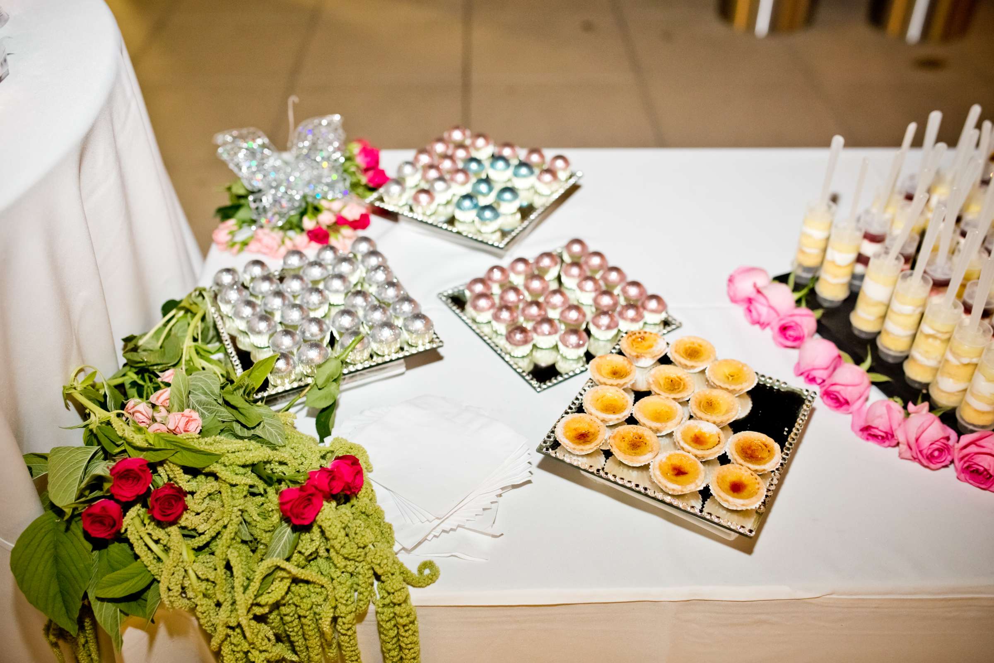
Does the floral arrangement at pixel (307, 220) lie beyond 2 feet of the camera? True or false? true
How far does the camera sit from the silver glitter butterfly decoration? 5.3 feet
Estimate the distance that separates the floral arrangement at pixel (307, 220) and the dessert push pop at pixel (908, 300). 2.6 feet
